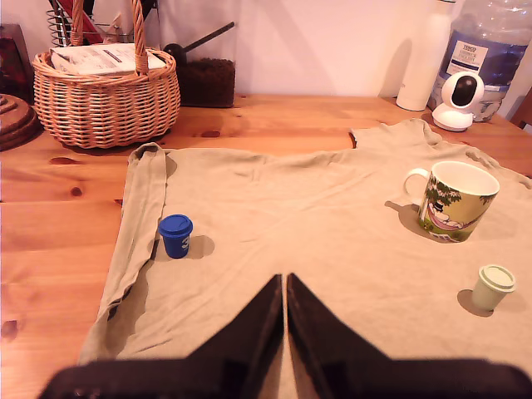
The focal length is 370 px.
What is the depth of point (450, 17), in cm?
77.6
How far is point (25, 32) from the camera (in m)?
0.70
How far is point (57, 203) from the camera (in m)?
0.48
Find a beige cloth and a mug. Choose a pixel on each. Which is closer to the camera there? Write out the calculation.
Beige cloth: at (326, 216), depth ≈ 50.6 cm
Mug: at (460, 191), depth ≈ 44.7 cm
Depths: 44.7 < 50.6
Closer: mug
